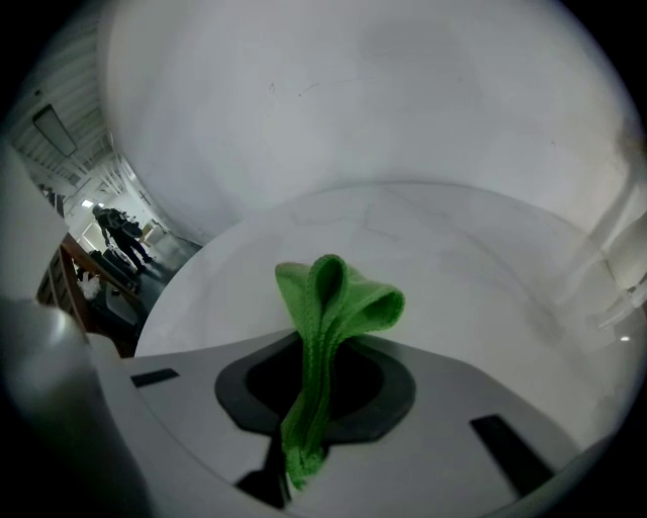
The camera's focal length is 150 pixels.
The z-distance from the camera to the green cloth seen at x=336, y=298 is 4 in.
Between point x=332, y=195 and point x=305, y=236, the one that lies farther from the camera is point x=332, y=195.
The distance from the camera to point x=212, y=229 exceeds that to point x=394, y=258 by 32 in.
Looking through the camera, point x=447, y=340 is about 3 in away.
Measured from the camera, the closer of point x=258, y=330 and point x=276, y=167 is point x=258, y=330.
